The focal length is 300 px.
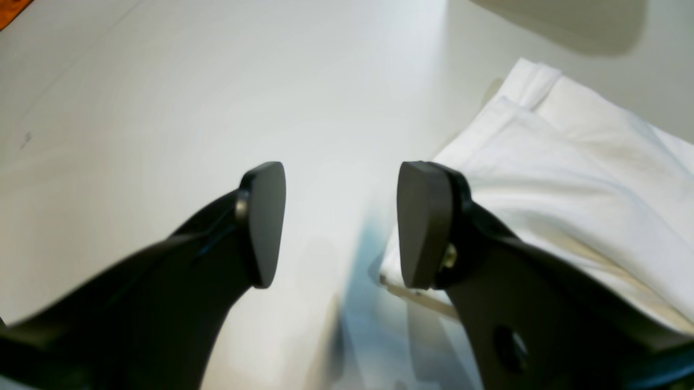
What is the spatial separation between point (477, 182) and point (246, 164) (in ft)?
0.579

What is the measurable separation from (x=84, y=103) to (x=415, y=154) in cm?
33.9

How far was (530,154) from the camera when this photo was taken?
0.174m

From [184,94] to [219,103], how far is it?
44 millimetres

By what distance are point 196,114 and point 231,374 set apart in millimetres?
222

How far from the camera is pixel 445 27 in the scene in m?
0.275

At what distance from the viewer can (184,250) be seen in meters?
0.066

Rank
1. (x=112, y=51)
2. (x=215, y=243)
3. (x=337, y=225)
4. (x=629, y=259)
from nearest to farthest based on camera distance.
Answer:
(x=215, y=243)
(x=629, y=259)
(x=337, y=225)
(x=112, y=51)

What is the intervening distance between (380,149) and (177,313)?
0.621 feet

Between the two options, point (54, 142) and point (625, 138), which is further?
point (54, 142)

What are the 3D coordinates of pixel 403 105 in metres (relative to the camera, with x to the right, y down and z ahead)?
(0.042, -0.077, 0.245)

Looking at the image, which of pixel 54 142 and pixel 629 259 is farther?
pixel 54 142

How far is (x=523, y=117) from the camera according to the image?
0.180 metres

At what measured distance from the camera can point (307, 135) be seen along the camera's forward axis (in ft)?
0.811

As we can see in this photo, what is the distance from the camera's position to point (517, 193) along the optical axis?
17.6 centimetres

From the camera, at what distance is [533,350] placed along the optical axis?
6.0 centimetres

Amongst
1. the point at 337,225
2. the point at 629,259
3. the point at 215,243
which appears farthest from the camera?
the point at 337,225

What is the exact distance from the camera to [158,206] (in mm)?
239

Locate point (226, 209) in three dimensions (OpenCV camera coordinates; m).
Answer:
(-0.035, 0.003, 0.082)

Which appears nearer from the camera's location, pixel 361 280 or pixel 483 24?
pixel 361 280

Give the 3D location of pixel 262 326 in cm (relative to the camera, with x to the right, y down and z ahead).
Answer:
(-5.8, 8.3, 18.8)

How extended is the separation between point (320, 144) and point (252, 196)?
0.536 feet

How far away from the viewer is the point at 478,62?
252mm
